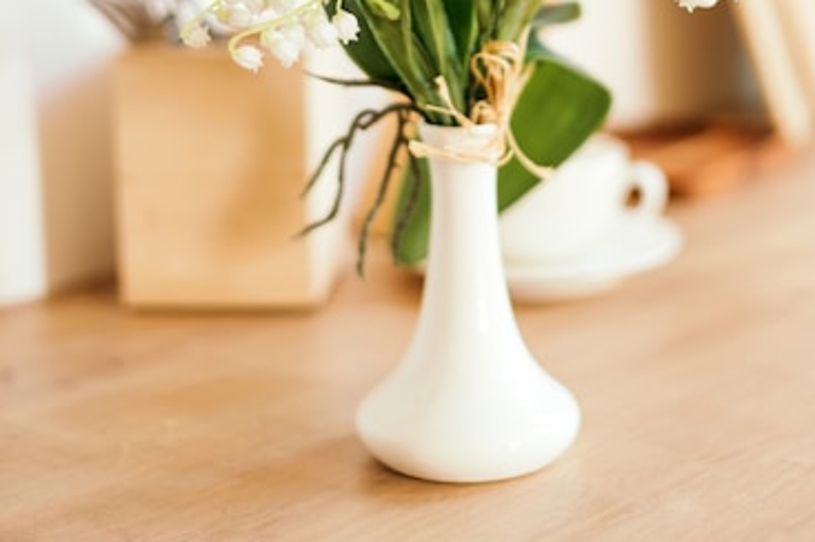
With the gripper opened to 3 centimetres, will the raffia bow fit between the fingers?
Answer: No.
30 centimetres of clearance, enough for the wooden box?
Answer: Yes.
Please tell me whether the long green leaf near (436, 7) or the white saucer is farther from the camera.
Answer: The white saucer.
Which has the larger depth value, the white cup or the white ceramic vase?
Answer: The white cup.
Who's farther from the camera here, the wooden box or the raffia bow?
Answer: The wooden box.
